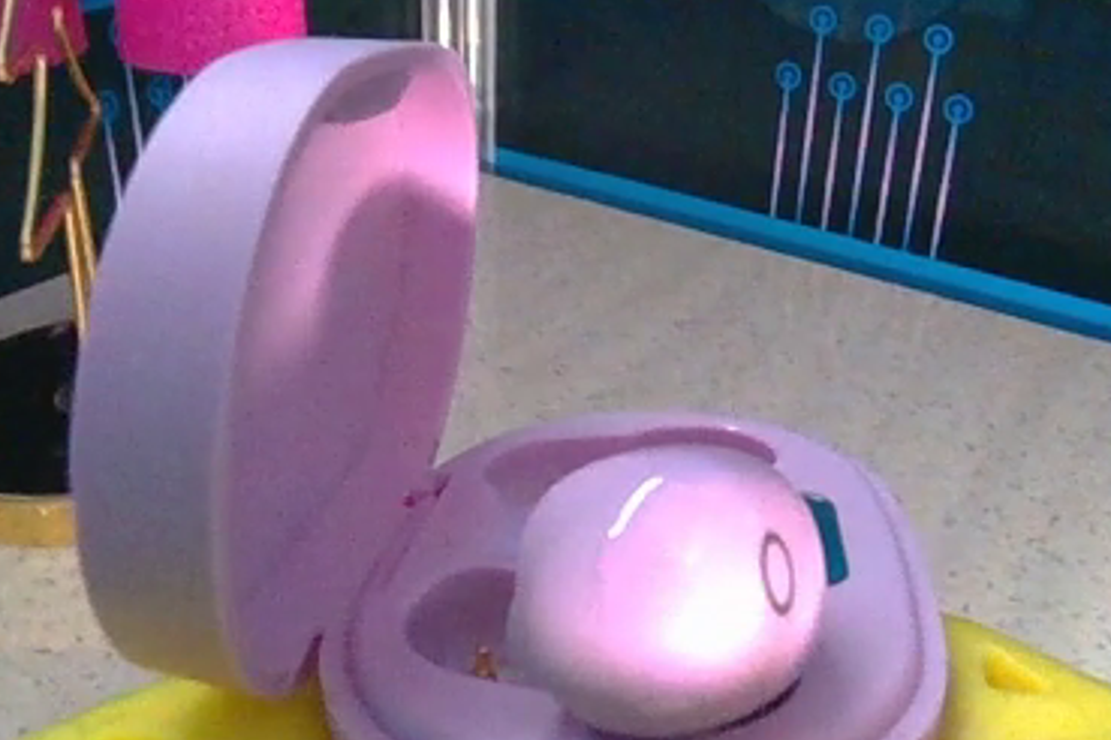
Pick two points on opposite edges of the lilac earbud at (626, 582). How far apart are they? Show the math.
Physical size ≈ 1.6 cm
Opposite edges: (520, 564), (817, 616)
Size in pixels = √((817 - 520)² + (616 - 564)²) = 302 px
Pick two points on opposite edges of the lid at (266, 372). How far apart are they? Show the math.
Physical size ≈ 3.6 cm
Opposite edges: (206, 677), (333, 39)
Size in pixels = √((333 - 206)² + (677 - 39)²) = 651 px
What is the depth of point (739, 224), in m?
0.782
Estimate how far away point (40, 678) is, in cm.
37.5
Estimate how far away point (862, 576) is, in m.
0.078
